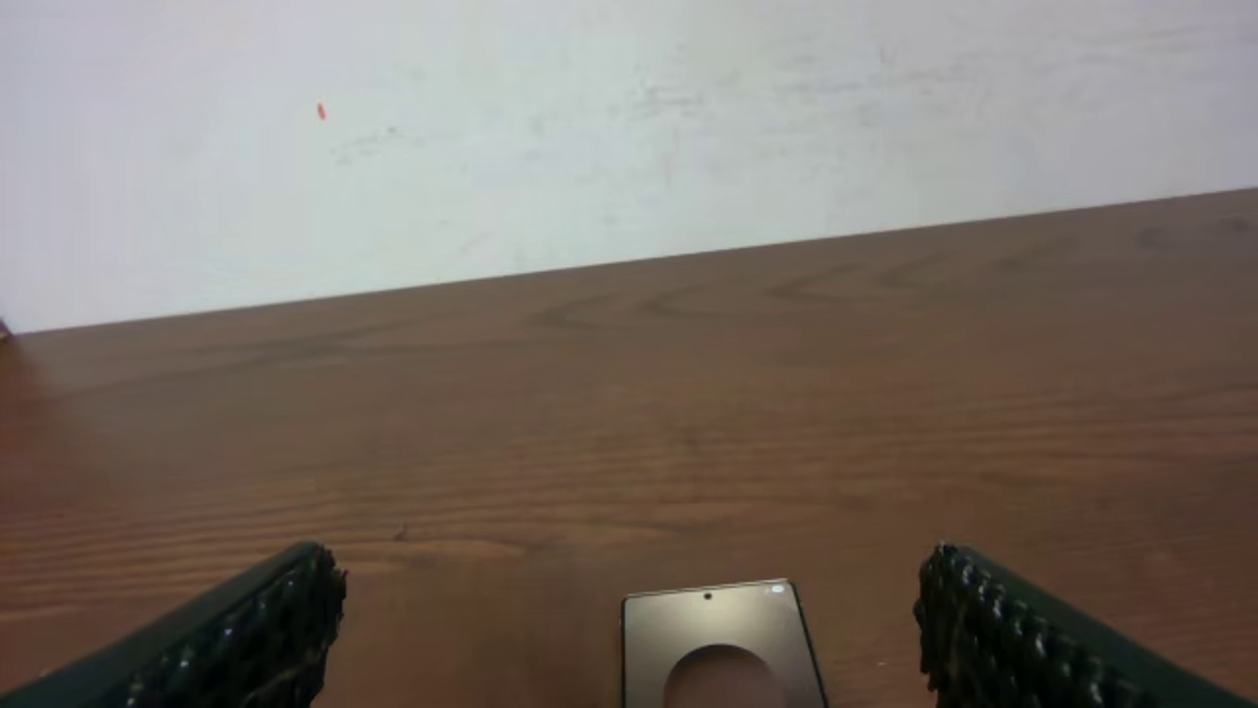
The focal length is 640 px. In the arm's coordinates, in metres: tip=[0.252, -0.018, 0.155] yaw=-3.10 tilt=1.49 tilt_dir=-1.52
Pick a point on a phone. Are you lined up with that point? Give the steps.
Phone: pixel (714, 640)
Spot straight below the gripper: below the picture
Error right in the picture ≈ 0.021 m
Error up in the picture ≈ 0.097 m
Picture right, in the arm's axes = (cos(yaw), sin(yaw)) = (cos(-3.10), sin(-3.10)) = (-0.999, -0.042)
Picture up, in the arm's axes = (-sin(yaw), cos(yaw)) = (0.042, -0.999)
Move = error right · picture right + error up · picture up = 0.021 · (-0.999, -0.042) + 0.097 · (0.042, -0.999) = (-0.017, -0.098) m
New position = tip + move = (0.252, -0.018) + (-0.017, -0.098) = (0.235, -0.116) m
Length of the move = √((-0.017)² + (-0.098)²) = 0.099 m
Lined up (within 0.02 m)? 0.099 ≥ 0.02, so no
